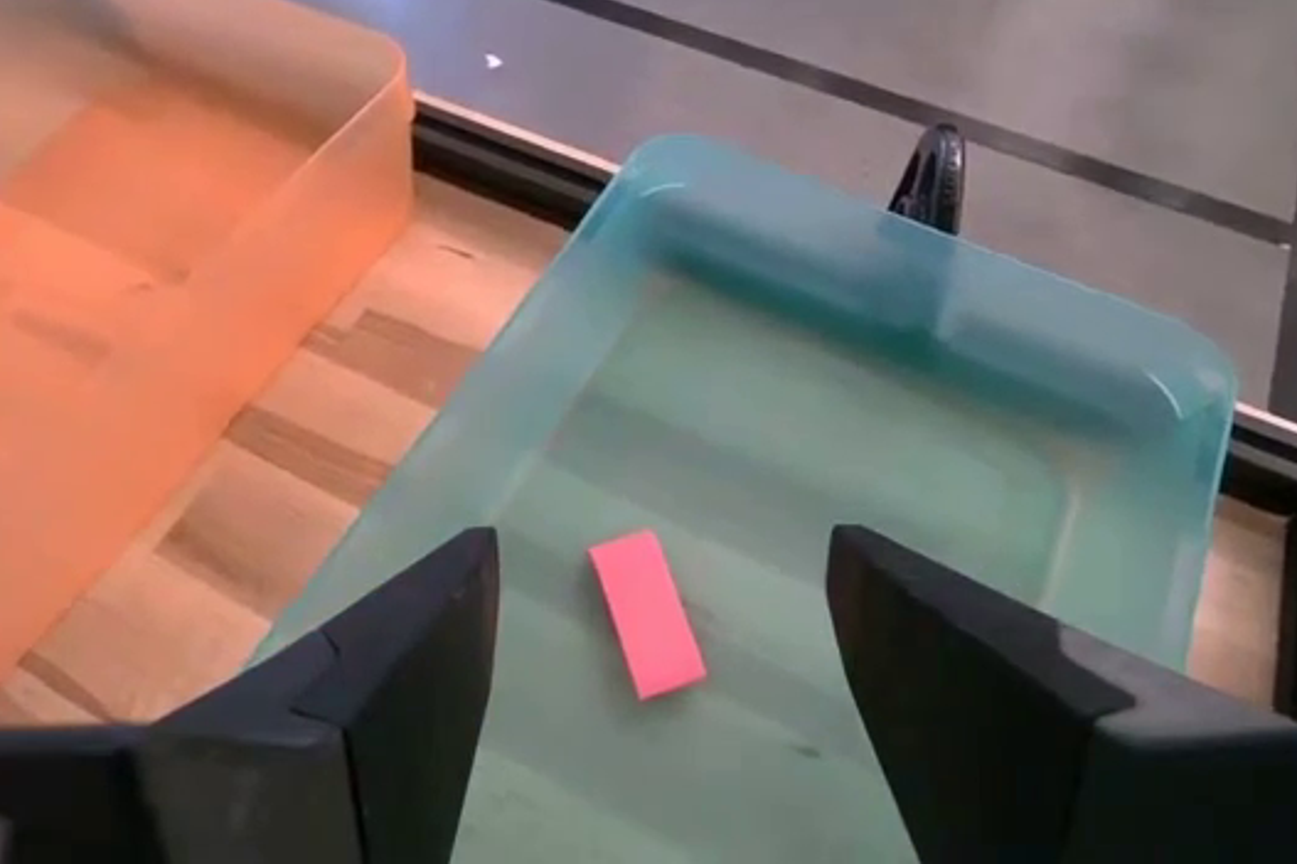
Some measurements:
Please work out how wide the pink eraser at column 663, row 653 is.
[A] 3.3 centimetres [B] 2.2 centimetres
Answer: B
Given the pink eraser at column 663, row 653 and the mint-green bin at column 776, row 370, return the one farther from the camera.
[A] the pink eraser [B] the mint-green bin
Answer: B
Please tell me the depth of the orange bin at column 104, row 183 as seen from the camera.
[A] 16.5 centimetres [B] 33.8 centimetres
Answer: B
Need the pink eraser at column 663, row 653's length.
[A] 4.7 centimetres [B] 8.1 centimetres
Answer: A
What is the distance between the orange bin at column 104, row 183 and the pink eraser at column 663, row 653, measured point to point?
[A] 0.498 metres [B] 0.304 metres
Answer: B
